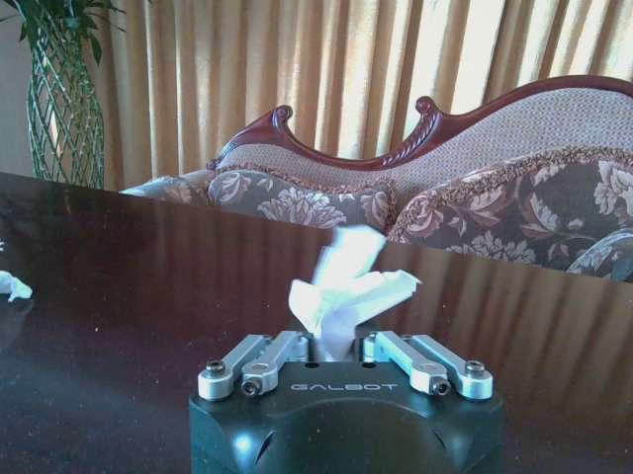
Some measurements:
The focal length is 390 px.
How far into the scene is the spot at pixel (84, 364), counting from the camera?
around 0.6 ft
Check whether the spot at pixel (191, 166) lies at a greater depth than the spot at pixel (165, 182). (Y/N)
Y
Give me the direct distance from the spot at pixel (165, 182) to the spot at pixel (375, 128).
around 3.7 ft
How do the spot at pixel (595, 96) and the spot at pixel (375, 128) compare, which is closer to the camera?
the spot at pixel (595, 96)
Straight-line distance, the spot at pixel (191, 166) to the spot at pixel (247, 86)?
around 2.0 ft
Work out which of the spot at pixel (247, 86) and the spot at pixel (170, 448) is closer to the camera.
the spot at pixel (170, 448)
